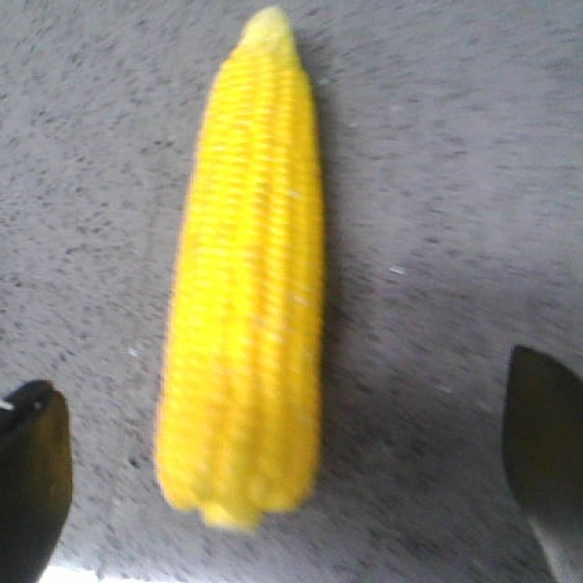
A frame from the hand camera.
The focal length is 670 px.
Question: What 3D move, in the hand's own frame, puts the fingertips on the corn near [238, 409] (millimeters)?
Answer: left: 14mm, down: 38mm and forward: 59mm

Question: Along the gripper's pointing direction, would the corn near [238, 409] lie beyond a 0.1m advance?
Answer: no

